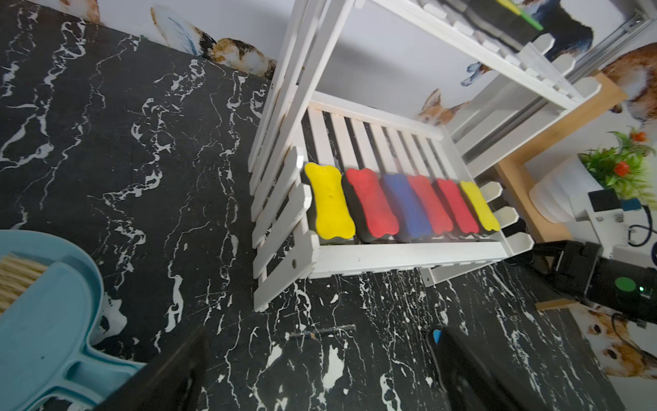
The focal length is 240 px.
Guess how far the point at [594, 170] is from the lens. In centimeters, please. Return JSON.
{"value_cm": 49.6}
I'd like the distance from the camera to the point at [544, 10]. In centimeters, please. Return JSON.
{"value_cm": 50.9}
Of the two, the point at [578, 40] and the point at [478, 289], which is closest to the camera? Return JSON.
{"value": "point at [478, 289]"}
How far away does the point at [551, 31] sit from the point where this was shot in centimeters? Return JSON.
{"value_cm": 54.8}
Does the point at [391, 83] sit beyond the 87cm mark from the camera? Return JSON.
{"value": false}
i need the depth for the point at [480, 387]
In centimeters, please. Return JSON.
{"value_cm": 7.3}
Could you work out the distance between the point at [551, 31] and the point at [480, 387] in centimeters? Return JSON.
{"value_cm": 78.3}
